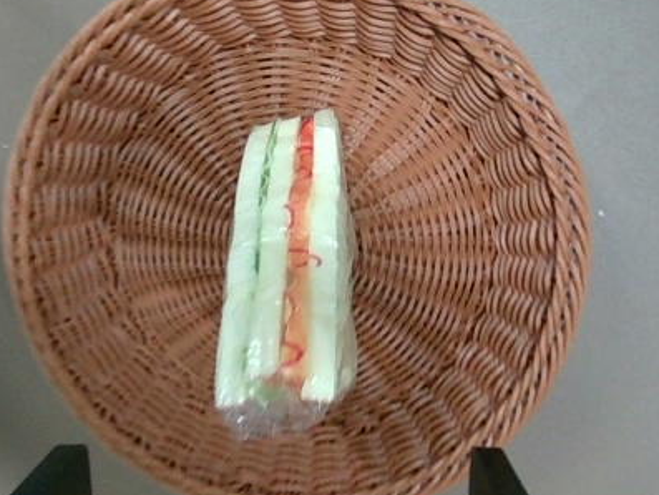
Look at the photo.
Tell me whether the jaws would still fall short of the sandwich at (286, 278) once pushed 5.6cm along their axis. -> yep
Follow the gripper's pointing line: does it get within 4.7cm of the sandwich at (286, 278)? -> yep
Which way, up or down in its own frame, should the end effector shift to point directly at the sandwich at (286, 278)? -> up
